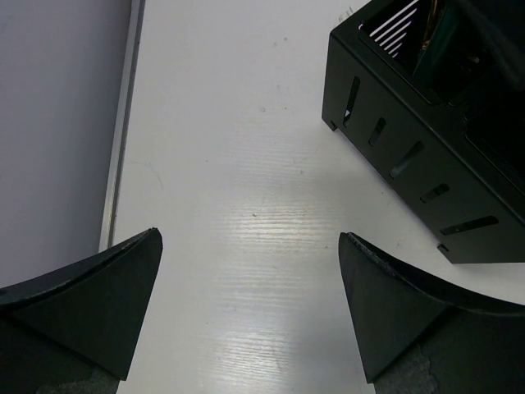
Q1. Is the black container seen at (444, 139) on the gripper's line, within 46 millimetres?
A1. no

Q2. Still short of the black container seen at (444, 139) after the jaws advance 30 millimetres straight ahead?
A2. yes

